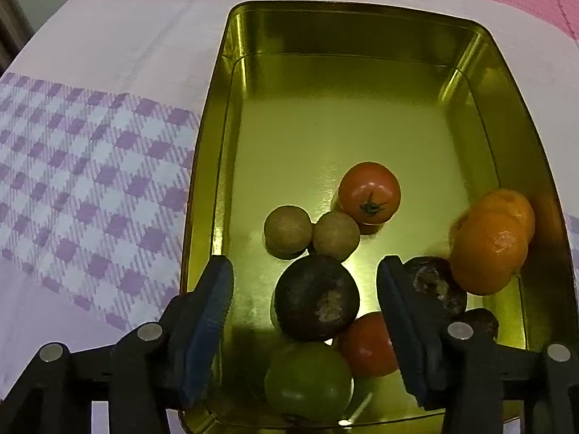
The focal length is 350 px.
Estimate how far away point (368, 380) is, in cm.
14.8
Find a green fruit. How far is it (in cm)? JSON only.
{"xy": [309, 379], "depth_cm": 12.1}
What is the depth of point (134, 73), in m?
0.231
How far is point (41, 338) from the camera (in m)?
0.142
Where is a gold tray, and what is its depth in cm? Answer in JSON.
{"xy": [315, 89], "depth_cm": 22.7}
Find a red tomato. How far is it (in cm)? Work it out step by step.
Pixel: (369, 189)
Edges: (345, 173), (393, 213)
Apparent size = sqrt((393 - 345)^2 + (213 - 173)^2) = 62 px
Actual size: about 3.1 cm
Depth = focal length * actual size / apparent size = 350 * 3.1 / 62 = 17.5 cm
